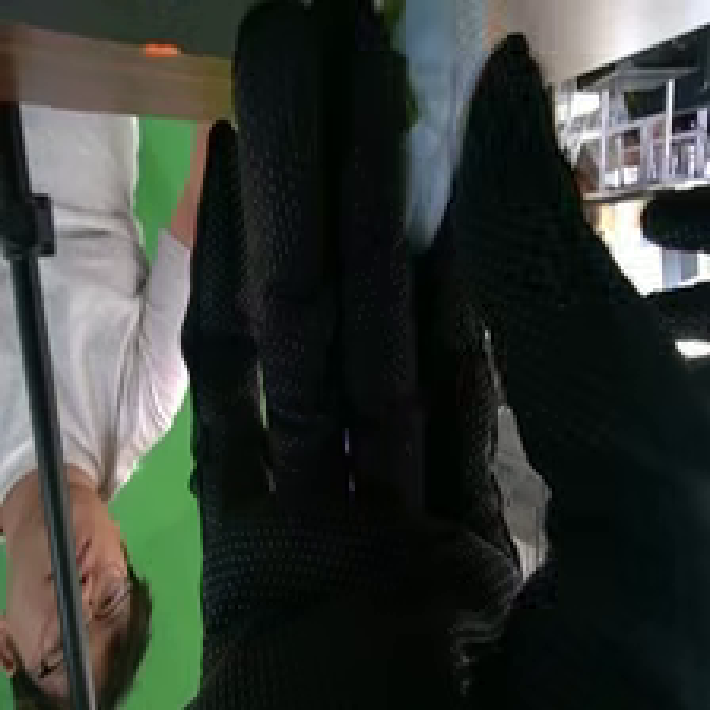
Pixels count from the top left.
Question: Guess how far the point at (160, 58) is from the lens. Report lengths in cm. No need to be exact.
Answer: I'd say 26 centimetres.

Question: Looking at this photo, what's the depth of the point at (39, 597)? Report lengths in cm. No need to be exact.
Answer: Its depth is about 53 centimetres.

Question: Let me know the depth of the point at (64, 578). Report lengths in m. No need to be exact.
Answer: About 0.36 metres from the camera.

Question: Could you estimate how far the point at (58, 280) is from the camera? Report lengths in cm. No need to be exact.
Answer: Roughly 59 centimetres from the viewpoint.

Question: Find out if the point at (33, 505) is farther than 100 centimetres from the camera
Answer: no

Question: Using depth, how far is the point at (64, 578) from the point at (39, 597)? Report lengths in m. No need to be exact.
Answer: Close to 0.27 metres.

